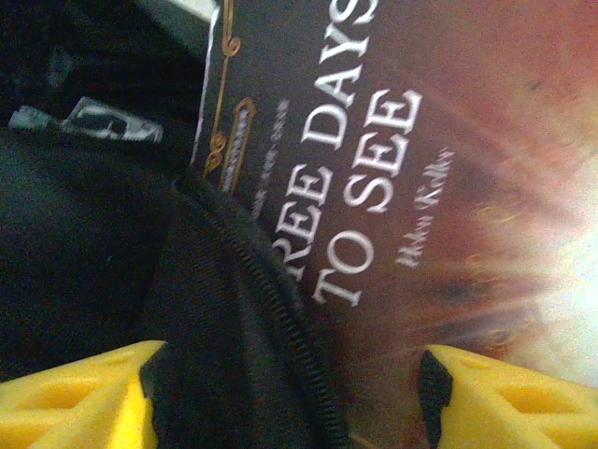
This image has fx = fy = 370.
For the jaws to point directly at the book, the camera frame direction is up.
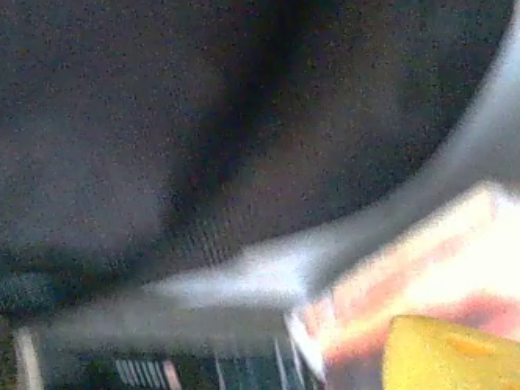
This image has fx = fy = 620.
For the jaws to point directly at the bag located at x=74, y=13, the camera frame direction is up.
